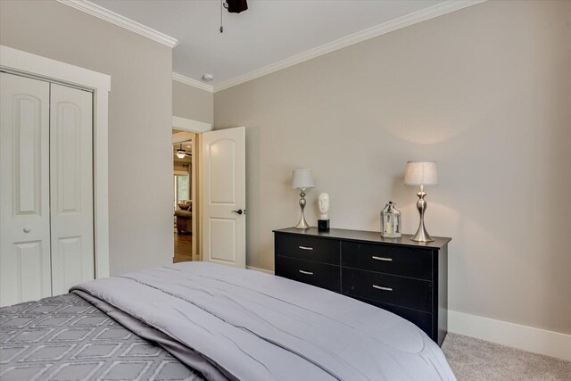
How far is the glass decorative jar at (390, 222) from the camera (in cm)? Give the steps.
Endpoints: (390, 201), (391, 238)
Actual size ~ 31.2 cm
Size in the image = sqrt((391 - 390)**2 + (238 - 201)**2) = 37 px
Focal length ~ 300 px
Distance = focal length * actual size / size in the image = 300 * 31.2 / 37 = 253.0 cm
